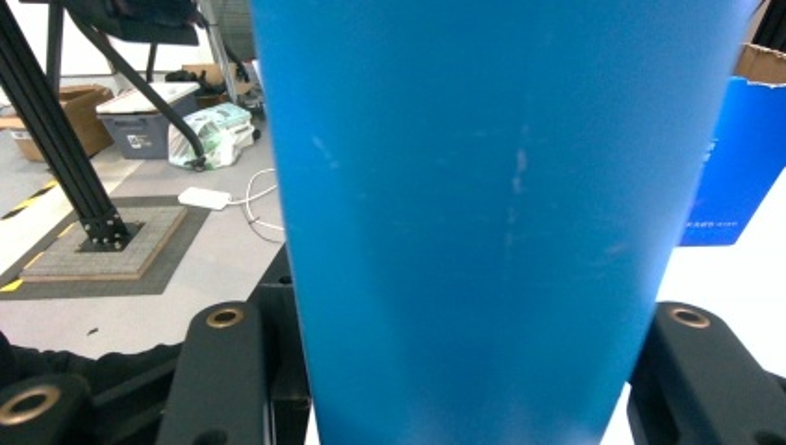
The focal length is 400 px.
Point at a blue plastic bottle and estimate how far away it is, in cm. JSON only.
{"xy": [492, 125], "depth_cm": 4.0}
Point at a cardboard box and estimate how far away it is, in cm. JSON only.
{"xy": [80, 97], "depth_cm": 221.7}
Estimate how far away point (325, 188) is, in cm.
4.6
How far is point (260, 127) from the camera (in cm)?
249.7
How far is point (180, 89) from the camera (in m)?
2.29
